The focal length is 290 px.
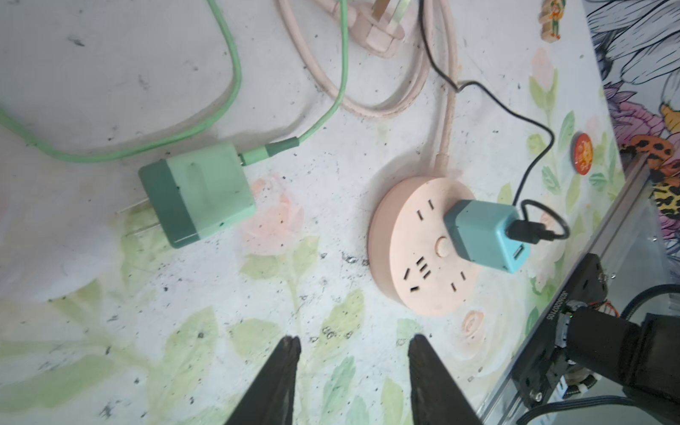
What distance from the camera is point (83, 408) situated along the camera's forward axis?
161 millimetres

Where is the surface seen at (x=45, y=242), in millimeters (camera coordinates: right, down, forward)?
(-142, 13, 147)

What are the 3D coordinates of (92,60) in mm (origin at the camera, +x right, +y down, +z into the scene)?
(-124, -72, 145)

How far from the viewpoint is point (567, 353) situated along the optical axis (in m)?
0.328

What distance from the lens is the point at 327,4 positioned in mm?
187

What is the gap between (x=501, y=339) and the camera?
0.306 metres

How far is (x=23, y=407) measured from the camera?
0.151 meters

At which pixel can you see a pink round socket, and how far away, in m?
(416, 290), 0.211 m

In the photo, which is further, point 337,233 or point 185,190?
point 337,233

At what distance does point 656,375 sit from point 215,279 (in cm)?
36.8

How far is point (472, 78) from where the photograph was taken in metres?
0.256

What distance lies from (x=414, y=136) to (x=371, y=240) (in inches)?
3.53

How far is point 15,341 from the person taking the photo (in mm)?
147

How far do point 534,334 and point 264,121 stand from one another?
0.363 meters

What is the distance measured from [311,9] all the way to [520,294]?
0.332 metres

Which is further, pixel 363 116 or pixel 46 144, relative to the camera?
pixel 363 116

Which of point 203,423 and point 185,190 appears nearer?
point 185,190

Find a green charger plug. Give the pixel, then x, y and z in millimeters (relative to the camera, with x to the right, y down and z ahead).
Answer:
[197,192], at (-71, -10, 147)

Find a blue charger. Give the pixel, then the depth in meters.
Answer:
(481, 232), 0.188 meters

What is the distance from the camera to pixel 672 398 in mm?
240
